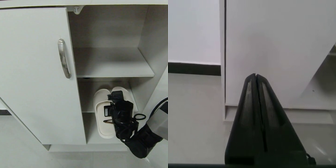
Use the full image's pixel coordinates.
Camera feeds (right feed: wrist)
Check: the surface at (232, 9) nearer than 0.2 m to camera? Nope
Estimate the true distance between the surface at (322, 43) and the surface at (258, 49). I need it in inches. 6.3 in
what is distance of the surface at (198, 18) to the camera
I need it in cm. 61.5 cm
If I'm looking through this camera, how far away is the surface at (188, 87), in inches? 30.4 in
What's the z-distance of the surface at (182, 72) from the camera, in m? 0.809 m
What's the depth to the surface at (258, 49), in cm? 39.0 cm
